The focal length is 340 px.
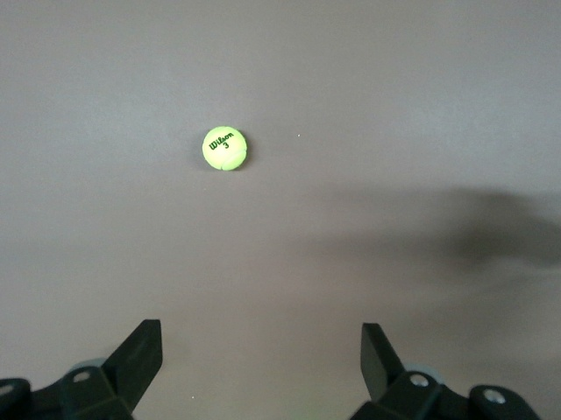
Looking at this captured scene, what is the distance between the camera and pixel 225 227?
1.958 ft

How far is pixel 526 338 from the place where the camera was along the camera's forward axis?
2.151 feet

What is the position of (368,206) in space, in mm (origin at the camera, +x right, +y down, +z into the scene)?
(150, -12, 599)

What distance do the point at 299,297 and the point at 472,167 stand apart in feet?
1.266

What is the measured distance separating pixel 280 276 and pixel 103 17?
513 millimetres

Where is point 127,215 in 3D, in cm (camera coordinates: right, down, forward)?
(-27.0, 0.3, 58.7)

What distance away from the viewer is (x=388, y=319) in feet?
2.094

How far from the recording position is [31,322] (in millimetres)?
616

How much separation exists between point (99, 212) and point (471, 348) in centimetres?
73.7

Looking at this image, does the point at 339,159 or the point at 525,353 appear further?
the point at 525,353

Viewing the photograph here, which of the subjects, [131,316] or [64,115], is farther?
[131,316]

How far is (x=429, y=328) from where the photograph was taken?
2.114 ft

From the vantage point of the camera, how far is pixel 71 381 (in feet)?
0.333

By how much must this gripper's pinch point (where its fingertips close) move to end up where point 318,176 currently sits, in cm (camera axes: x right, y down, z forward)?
(7.1, -12.7, 42.2)

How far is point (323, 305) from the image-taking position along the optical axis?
0.629m

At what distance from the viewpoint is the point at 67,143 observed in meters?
0.563

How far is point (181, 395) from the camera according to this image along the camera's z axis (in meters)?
0.654

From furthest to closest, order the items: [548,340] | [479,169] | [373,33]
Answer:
1. [548,340]
2. [479,169]
3. [373,33]

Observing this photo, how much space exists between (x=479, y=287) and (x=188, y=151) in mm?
585

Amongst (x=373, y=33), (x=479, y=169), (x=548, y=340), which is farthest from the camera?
(x=548, y=340)

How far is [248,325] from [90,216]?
1.115 ft

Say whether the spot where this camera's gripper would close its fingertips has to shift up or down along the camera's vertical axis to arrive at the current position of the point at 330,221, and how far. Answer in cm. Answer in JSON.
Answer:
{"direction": "up", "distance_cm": 4.8}

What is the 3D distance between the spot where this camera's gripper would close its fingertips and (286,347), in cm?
51.5

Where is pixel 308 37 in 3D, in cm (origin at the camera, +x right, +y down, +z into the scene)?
(4.0, -28.6, 54.6)

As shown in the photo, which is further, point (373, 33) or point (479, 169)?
point (479, 169)

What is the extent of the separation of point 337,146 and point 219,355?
0.443 m

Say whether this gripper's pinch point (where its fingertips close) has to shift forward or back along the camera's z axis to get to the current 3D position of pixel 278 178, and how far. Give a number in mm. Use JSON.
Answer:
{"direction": "forward", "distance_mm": 421}
